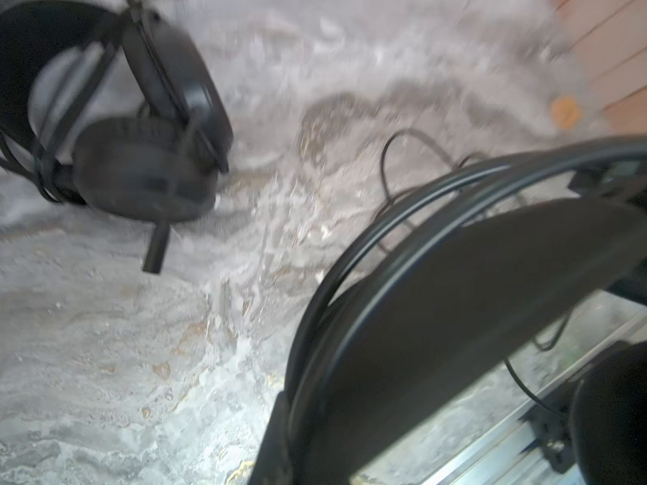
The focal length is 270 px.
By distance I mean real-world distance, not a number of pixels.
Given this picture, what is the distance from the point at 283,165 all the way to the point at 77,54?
22.6cm

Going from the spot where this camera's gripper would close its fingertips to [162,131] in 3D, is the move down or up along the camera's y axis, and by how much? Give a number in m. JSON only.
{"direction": "up", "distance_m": 0.122}

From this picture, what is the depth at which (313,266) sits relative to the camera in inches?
11.44

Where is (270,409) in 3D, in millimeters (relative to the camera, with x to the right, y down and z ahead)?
(-52, 150, 253)

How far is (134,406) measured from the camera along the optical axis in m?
0.22

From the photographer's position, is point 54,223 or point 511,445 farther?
point 511,445

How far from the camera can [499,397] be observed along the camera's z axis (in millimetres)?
339

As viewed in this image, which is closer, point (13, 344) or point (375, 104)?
point (13, 344)

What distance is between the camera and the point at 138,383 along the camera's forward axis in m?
0.22

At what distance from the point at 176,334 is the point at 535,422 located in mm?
422

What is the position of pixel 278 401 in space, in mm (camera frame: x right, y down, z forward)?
(-15, 48, 85)

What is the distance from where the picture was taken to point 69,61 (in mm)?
249

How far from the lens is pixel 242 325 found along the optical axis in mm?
257

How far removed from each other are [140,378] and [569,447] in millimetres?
480

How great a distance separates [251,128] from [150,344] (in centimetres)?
22.6

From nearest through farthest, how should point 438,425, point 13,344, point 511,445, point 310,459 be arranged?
point 310,459
point 13,344
point 438,425
point 511,445

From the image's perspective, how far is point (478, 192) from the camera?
0.07 metres

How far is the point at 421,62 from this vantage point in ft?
1.28

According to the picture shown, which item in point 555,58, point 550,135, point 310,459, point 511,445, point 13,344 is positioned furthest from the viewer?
point 555,58

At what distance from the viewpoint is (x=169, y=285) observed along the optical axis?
0.24 meters

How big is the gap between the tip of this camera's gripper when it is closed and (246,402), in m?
0.19

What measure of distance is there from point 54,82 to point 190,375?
0.29m

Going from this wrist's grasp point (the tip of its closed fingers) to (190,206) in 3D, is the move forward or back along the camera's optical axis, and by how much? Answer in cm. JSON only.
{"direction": "forward", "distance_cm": 11.3}

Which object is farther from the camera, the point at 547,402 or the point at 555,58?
the point at 555,58

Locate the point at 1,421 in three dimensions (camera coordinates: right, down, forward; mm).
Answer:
(-255, 132, 186)

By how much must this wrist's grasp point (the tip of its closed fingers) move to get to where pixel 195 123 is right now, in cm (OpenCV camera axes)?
(-8.0, -13.2, 9.3)

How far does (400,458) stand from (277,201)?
0.28m
